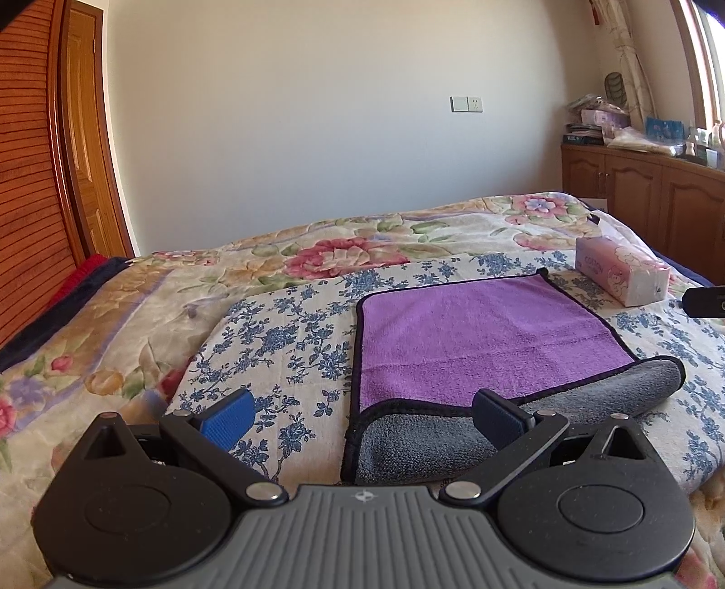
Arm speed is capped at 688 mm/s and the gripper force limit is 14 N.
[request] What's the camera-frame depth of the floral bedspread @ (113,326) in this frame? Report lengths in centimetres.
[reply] 48.4
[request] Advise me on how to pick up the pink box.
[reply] Grip it gently by its opposite sides so it isn't crushed.
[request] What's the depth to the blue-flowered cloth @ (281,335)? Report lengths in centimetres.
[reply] 40.7
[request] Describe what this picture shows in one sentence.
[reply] A black gripper faces a flat surface covered in floral fabrics, with a purple and grey dark-edged cloth item and a pink box on top, in a room with pale walls and wooden cabinets.
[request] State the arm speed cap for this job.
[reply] 688 mm/s
